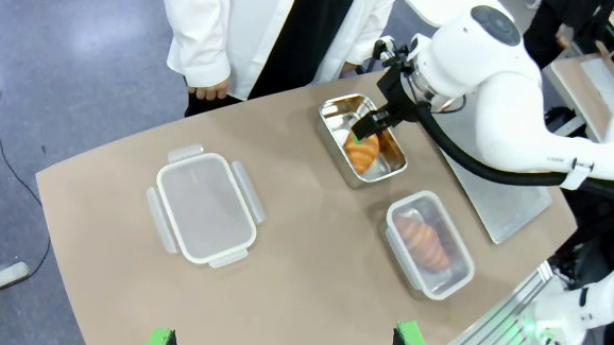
Making a two-panel strip of the lid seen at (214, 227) and the croissant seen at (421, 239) arranged as they are in the photo, which panel goes on the left, the croissant or the lid? the lid
Once the picture is given a quarter turn to the left, is the croissant positioned lower or higher than the lid? higher
